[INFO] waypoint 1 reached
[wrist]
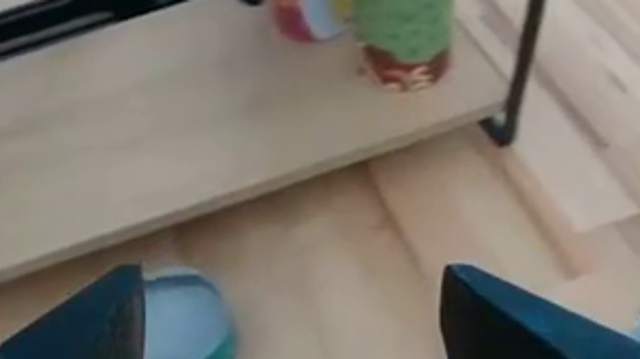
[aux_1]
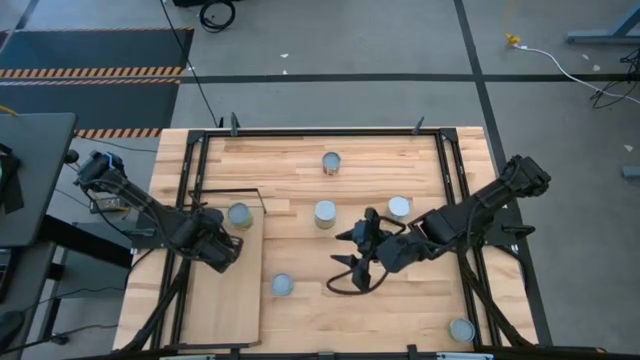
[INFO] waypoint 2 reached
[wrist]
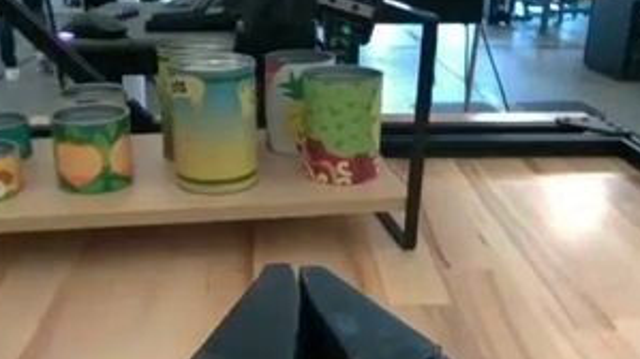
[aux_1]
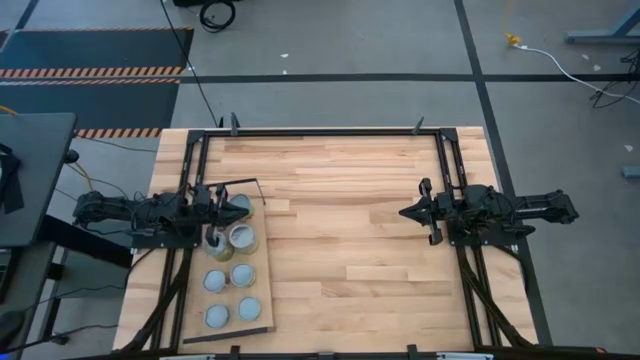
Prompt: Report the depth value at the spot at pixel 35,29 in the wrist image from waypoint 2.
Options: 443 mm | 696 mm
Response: 696 mm

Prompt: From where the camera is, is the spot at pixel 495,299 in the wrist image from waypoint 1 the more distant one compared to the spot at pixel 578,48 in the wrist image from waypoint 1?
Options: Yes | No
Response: No

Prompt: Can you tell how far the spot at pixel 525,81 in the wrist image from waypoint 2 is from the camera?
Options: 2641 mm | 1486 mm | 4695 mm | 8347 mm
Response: 4695 mm

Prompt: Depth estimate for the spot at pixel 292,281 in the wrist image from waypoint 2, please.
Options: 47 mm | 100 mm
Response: 100 mm

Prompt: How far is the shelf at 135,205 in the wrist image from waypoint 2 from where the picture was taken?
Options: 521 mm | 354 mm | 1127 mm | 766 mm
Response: 521 mm

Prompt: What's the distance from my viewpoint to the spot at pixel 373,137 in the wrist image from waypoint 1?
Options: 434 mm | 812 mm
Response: 434 mm

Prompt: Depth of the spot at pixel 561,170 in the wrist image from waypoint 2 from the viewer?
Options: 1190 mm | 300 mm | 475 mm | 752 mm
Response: 752 mm

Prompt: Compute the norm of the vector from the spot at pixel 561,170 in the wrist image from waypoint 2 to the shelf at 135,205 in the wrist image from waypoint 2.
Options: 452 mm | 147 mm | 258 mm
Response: 452 mm

